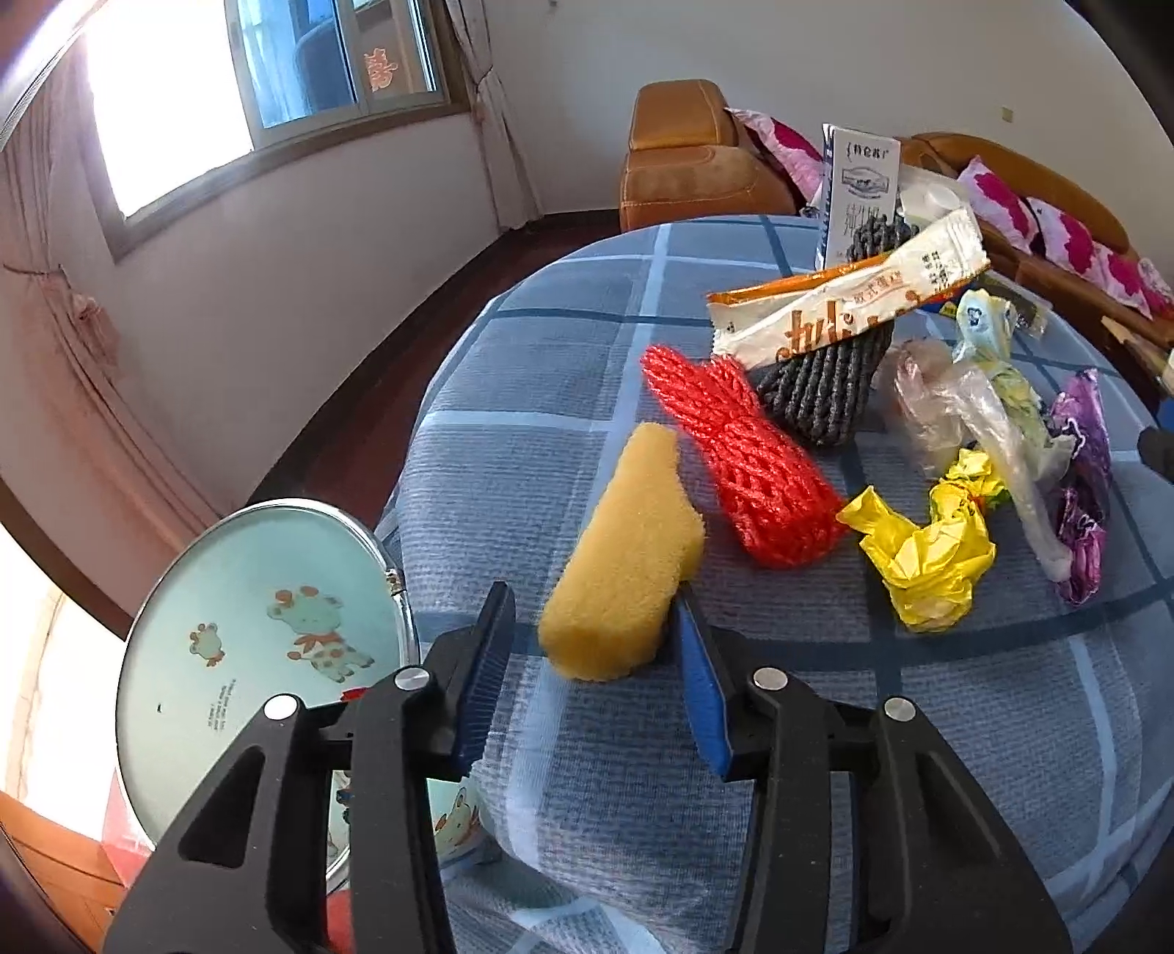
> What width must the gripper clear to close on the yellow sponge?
Close to 29 mm.
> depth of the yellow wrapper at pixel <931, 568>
I'd estimate 100 mm.
